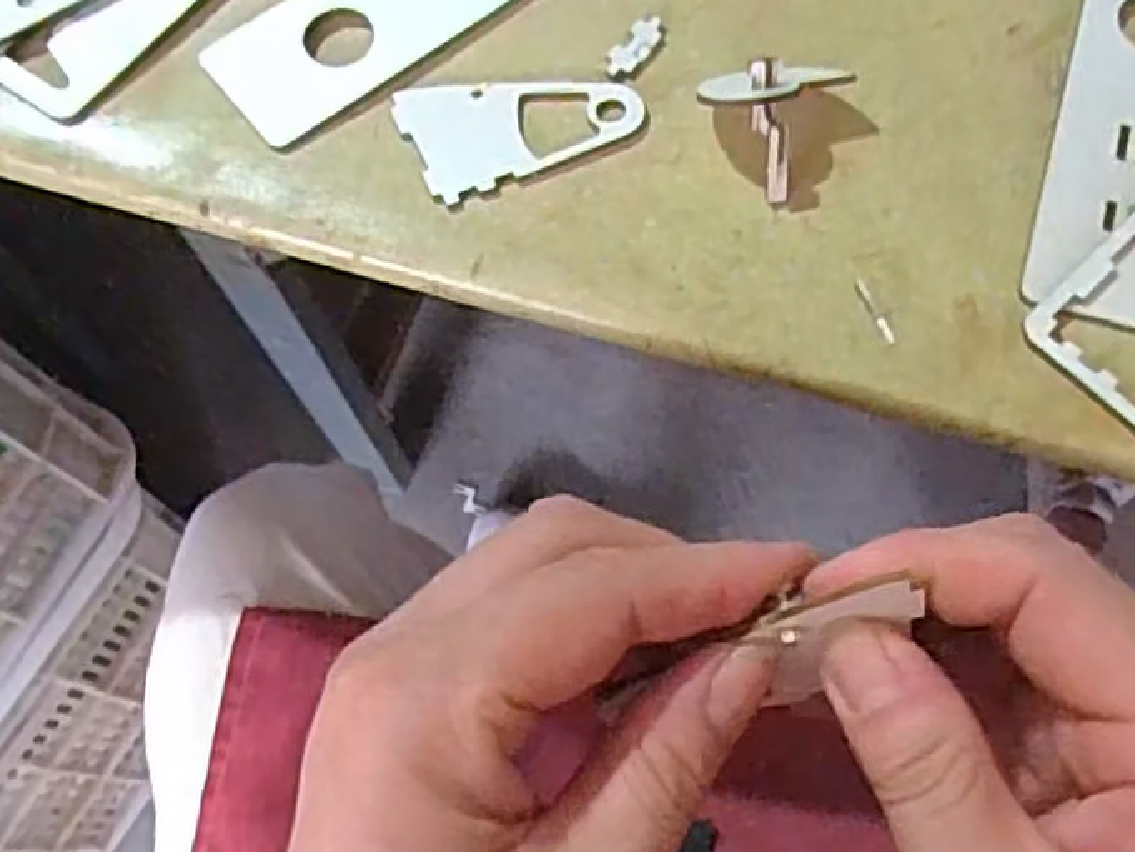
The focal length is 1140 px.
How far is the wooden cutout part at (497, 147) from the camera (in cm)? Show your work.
Edge pixels: (423, 178), (640, 96)
True size ≈ 7.2 cm
Apparent size = sqrt((640 - 423)^2 + (178 - 96)^2) = 232 px
Depth = focal length * true size / apparent size = 1140 * 7.2 / 232 = 35.4 cm
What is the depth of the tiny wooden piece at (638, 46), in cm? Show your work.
Edge pixels: (661, 18), (609, 76)
True size ≈ 2.5 cm
Apparent size = sqrt((661 - 609)^2 + (76 - 18)^2) = 78 px
Depth = focal length * true size / apparent size = 1140 * 2.5 / 78 = 36.5 cm
